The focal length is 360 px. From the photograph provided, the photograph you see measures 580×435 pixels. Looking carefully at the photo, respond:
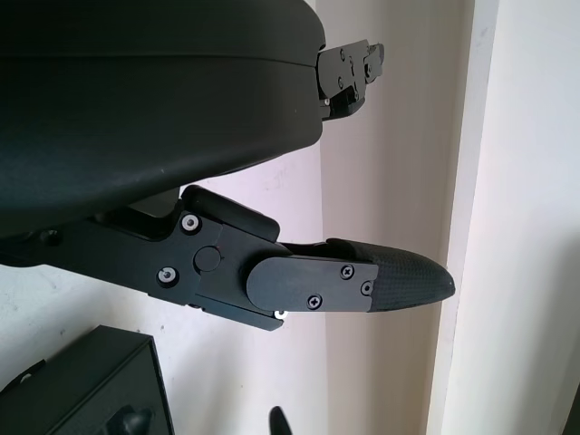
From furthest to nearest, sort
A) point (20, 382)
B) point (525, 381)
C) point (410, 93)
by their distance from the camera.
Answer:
point (525, 381)
point (410, 93)
point (20, 382)

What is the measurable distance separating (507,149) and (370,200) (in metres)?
0.176

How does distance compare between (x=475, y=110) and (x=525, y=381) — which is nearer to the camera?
(x=475, y=110)

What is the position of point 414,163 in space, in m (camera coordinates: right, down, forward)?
(0.163, -0.066, 0.461)

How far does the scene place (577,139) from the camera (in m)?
0.404

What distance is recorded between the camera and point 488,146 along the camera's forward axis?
1.398 feet

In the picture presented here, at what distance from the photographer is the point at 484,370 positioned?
0.560 meters

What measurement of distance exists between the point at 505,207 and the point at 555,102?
13.2 cm

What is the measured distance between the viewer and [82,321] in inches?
6.63

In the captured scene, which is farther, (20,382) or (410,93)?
(410,93)

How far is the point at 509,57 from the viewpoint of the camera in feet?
1.267

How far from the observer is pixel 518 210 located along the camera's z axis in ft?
1.474

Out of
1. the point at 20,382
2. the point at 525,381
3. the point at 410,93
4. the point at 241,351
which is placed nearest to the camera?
the point at 20,382

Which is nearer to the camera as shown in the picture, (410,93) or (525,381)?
(410,93)

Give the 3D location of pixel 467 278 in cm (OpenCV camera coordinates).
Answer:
(25.3, 9.2, 50.2)

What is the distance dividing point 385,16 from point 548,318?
1.529 feet

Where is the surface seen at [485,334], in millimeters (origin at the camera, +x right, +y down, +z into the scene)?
(297, 183, 534)

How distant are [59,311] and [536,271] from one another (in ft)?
1.781

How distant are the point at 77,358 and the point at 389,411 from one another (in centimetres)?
65.2

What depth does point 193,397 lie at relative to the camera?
10.29 inches

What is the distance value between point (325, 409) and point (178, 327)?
56.4 cm

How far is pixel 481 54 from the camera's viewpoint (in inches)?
14.18

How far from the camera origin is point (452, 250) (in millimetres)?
451
